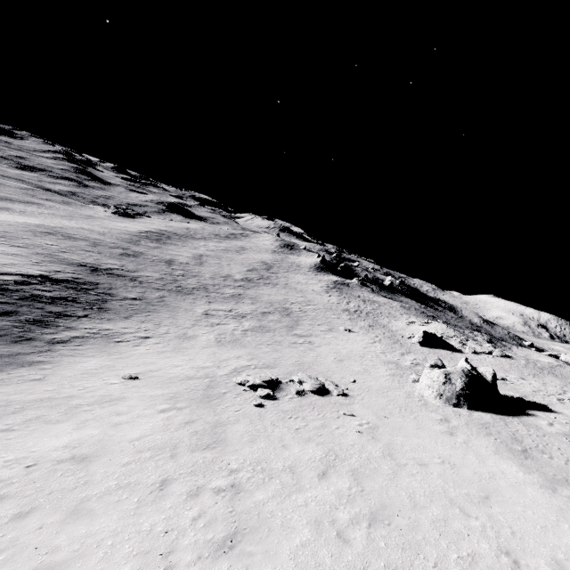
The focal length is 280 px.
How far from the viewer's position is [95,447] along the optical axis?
33.5 ft

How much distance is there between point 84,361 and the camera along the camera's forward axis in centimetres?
1777

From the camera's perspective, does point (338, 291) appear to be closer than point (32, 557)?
No

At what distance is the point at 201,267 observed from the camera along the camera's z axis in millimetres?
60781

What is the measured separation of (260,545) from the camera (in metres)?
6.98

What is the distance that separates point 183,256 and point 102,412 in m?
58.0

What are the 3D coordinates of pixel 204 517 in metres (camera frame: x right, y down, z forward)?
(-2.18, 6.28, 7.71)

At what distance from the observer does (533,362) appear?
3803 cm

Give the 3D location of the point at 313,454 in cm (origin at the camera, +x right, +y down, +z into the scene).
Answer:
(112, 657, 1103)

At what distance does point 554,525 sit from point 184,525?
10.6m

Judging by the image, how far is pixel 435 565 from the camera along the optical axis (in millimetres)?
6867

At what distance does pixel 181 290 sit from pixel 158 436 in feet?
106

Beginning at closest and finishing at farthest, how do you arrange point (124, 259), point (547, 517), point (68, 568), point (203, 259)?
point (68, 568), point (547, 517), point (124, 259), point (203, 259)

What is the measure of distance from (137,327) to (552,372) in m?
46.5

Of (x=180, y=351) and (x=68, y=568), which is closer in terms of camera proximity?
(x=68, y=568)

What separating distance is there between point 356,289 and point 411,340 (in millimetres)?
38934

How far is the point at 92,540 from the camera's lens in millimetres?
6785

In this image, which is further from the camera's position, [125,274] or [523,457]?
[125,274]

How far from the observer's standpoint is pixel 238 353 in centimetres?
2427

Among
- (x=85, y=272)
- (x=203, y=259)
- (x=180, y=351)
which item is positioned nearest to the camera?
(x=180, y=351)

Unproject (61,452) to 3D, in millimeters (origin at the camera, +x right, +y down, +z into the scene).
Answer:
(-7644, 5730, 9727)

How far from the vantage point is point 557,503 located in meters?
9.34

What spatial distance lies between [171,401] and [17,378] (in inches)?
304
